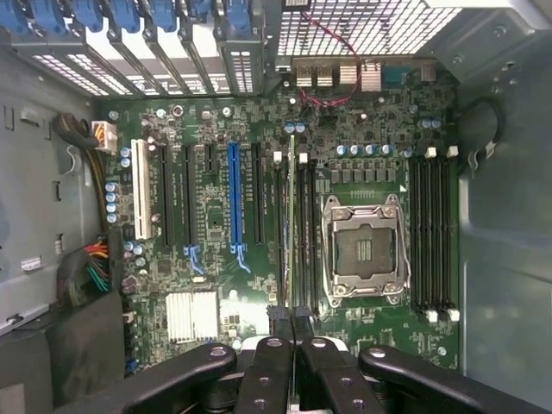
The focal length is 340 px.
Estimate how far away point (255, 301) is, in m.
0.31
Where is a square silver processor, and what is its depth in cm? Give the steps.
Pixel: (363, 236)
Endpoints: (363, 205), (365, 296)
Span in pixels = √((365 − 363)² + (296 − 205)²) = 91 px
Actual span ≈ 8.3 cm
Depth = focal length × actual span / span in pixels = 340 × 8.3 / 91 = 31.0 cm
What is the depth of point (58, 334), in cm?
19.9
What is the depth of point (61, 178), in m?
0.25
